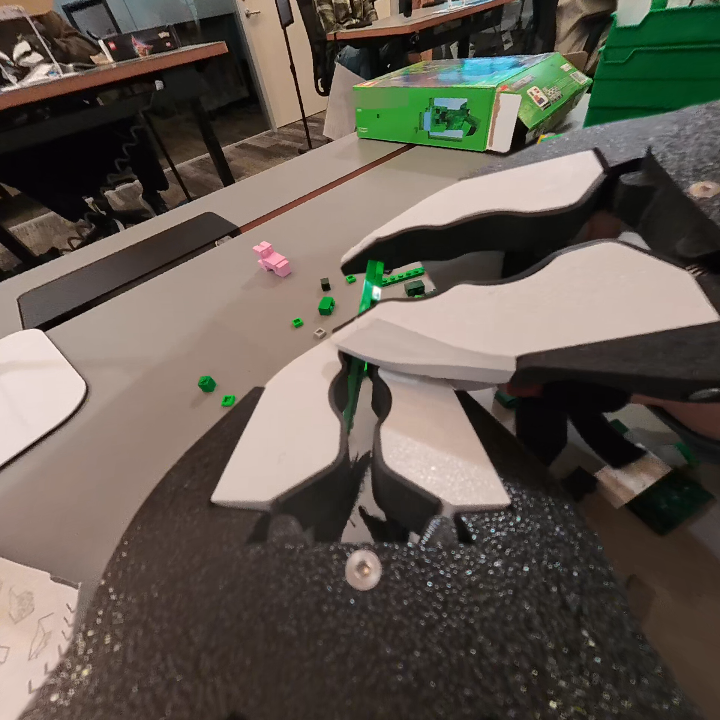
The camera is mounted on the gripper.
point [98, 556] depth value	166 mm
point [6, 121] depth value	1028 mm
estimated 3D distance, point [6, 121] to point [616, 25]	1699 mm
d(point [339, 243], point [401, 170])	212 mm
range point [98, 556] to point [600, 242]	264 mm
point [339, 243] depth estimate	347 mm
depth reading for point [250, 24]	2945 mm
